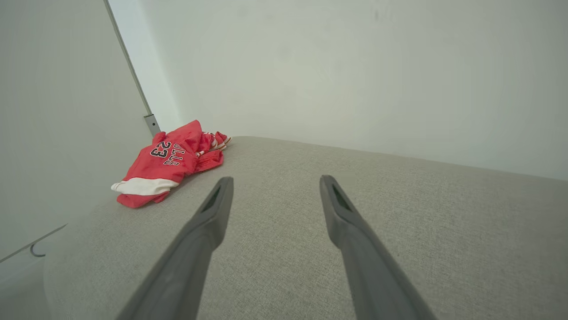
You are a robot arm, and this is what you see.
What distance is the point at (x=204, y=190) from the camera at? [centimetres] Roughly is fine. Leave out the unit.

37

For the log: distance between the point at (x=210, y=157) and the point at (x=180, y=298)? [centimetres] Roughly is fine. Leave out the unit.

42

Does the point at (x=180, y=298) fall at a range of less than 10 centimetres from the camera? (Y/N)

Y.

